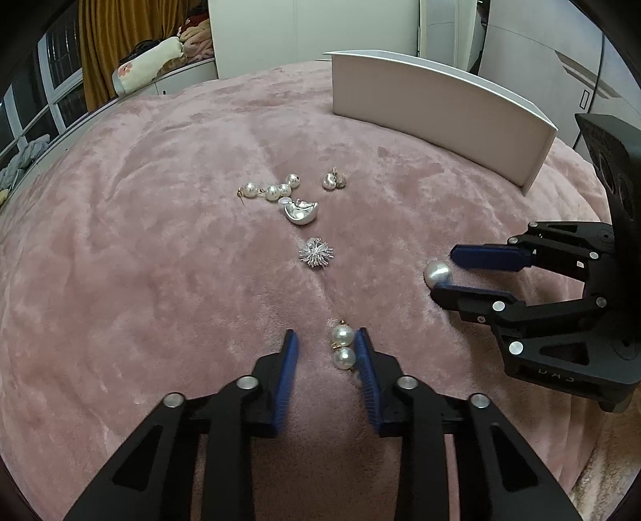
Where the white open box at <441, 116> is the reference, is the small pearl-and-gold earring at <333, 180> right or left of it in the photo?
left
On screen, must the small pearl-and-gold earring at <333, 180> move down or up to reach the double-pearl drop earring at <343, 347>?
down
For a robot that picked up the spiky silver earring at <317, 255>, which way would it carry it to reach the white open box at <441, 116>, left or right in the frame?
right
